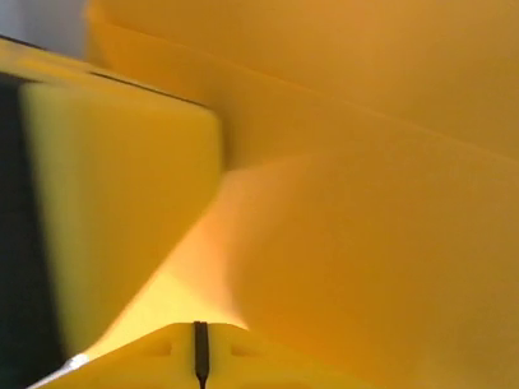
Which way to the paper at (369, 19) from the tool tip, left or right?
right
From where this photo was taken, how far away is the paper at (369, 19)? I need it in millimetres. Digits only.
69
